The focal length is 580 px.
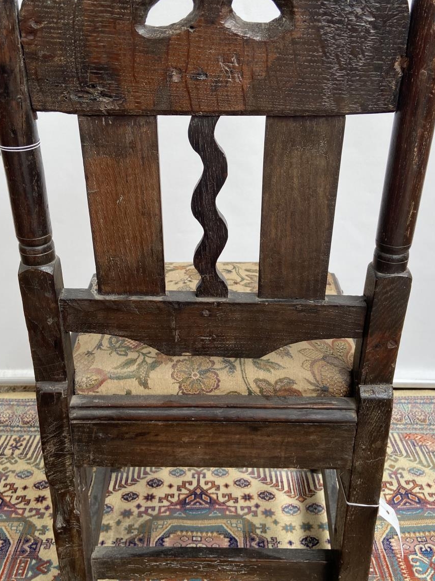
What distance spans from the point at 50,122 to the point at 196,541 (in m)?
1.21

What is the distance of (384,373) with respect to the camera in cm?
98

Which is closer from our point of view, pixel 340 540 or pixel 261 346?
pixel 261 346

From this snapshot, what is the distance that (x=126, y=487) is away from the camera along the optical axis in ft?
5.46

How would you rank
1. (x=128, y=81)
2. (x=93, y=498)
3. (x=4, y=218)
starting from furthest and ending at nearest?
(x=4, y=218)
(x=93, y=498)
(x=128, y=81)

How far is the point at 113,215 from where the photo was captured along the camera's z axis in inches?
33.5

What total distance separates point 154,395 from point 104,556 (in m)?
0.44

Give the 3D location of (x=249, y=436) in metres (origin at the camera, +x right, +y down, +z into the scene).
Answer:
(0.06, 0.26, 1.04)

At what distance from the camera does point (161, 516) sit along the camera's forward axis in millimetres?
1574

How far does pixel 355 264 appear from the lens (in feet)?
6.28

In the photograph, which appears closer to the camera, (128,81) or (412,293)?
(128,81)

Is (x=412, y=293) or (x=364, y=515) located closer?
(x=364, y=515)

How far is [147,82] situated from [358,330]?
502 mm

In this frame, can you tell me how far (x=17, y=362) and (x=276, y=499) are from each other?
3.36 ft

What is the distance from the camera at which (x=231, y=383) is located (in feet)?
3.42

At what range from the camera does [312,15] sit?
2.33 ft

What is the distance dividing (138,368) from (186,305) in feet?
0.71

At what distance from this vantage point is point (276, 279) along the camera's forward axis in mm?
907

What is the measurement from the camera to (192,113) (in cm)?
78

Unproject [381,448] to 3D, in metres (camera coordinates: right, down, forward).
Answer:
(0.29, 0.28, 1.04)

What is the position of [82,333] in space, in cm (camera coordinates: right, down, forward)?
(-28, 9, 118)

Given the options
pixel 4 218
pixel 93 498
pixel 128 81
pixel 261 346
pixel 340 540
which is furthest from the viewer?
pixel 4 218

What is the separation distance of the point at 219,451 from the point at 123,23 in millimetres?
725
